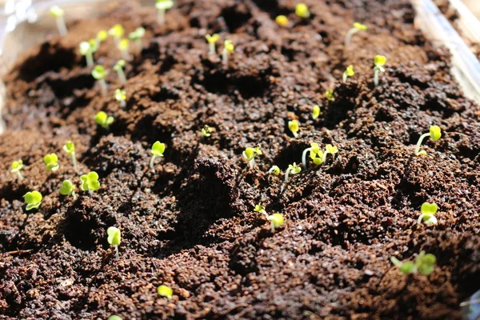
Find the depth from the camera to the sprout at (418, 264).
Roughly 274 millimeters
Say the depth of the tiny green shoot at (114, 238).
Roughly 311 millimeters
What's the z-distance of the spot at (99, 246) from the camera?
Roughly 328 millimeters
